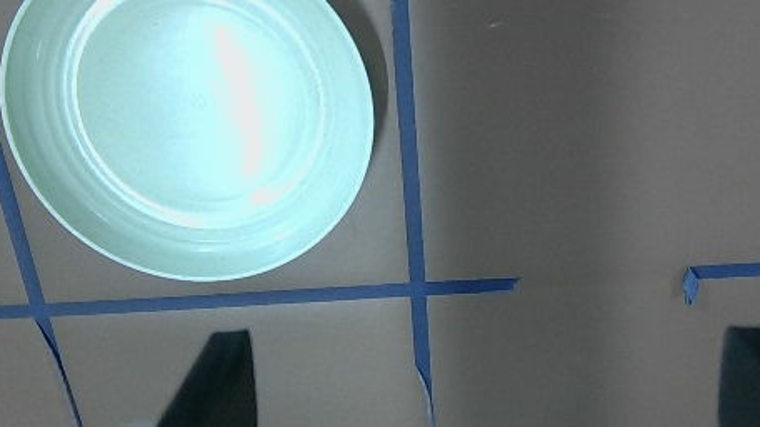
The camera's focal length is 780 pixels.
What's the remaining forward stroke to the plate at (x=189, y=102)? 277 millimeters
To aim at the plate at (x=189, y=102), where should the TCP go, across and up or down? left 151 millimeters, up 12 millimeters
